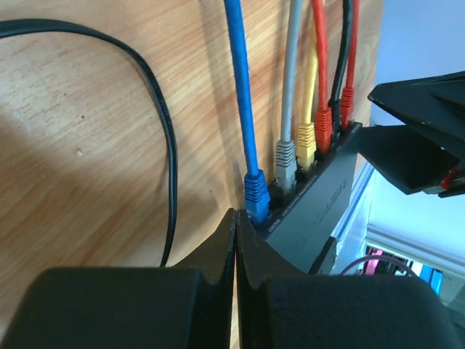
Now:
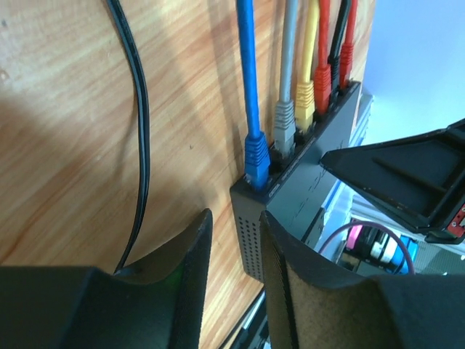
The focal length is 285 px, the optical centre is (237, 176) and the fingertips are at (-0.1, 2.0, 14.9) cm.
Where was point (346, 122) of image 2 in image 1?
[349, 161]
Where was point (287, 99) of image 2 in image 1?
[288, 139]
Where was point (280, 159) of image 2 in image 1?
[281, 195]
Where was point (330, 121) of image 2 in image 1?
[332, 159]
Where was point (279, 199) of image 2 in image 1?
[280, 234]
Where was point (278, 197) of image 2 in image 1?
[279, 232]
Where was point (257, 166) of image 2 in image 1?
[256, 203]
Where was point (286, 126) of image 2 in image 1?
[287, 164]
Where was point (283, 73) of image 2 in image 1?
[284, 116]
